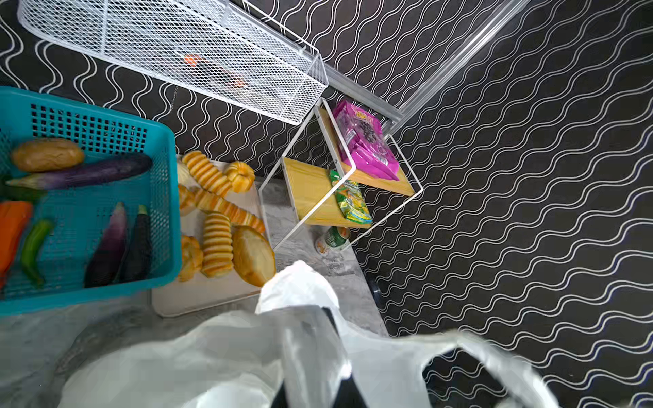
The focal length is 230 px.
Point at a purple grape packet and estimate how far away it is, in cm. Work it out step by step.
Pixel: (359, 125)
Edges: (349, 102), (383, 178)
Size in the image = √((383 - 349)² + (178 - 102)²) = 83 px
Real size ≈ 18.3 cm
Depth = focal length × real size / size in the image = 230 × 18.3 / 83 = 50.7 cm
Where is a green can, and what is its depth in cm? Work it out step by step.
Pixel: (334, 238)
Edges: (315, 247), (348, 229)
Size in the image = √((348 - 315)² + (247 - 229)²) = 38 px
Real size ≈ 12.4 cm
Depth = focal length × real size / size in the image = 230 × 12.4 / 38 = 75.1 cm
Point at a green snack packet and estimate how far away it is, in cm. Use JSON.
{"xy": [350, 200], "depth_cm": 68.2}
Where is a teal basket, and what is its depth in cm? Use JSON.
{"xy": [107, 132], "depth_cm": 48.1}
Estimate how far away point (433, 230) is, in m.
0.715
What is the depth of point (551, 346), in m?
0.506
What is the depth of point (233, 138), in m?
0.647
